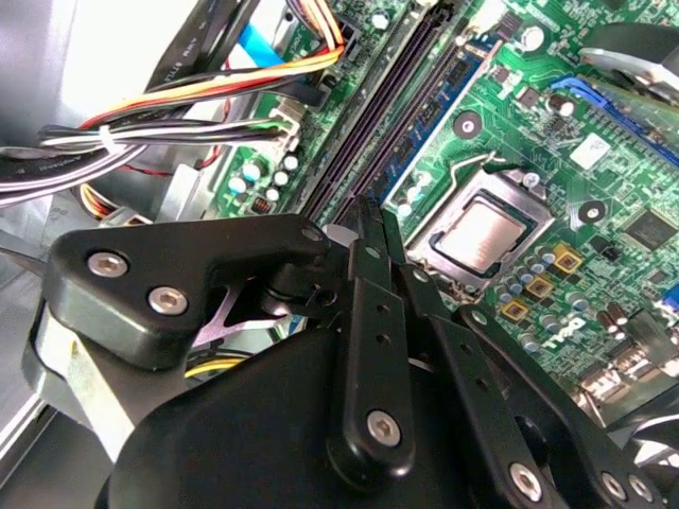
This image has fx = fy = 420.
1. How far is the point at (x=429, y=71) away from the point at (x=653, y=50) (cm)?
7.6
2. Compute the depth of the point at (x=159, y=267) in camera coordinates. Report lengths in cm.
7.8
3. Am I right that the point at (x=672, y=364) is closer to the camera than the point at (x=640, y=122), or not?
no
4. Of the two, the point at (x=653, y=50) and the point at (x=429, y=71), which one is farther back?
point at (x=429, y=71)
